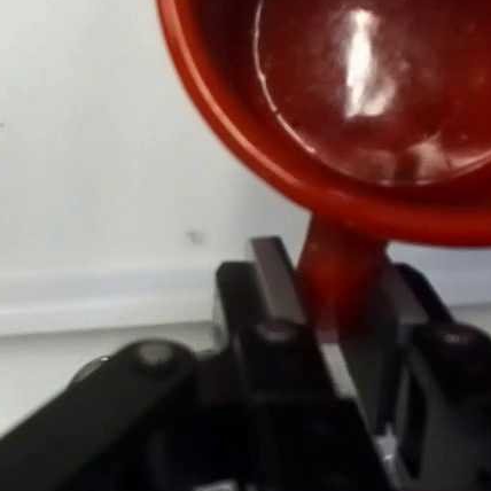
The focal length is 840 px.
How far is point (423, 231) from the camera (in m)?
0.125
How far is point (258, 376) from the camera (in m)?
0.118
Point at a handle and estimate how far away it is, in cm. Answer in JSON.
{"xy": [342, 258], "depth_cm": 15.4}
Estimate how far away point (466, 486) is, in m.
0.107
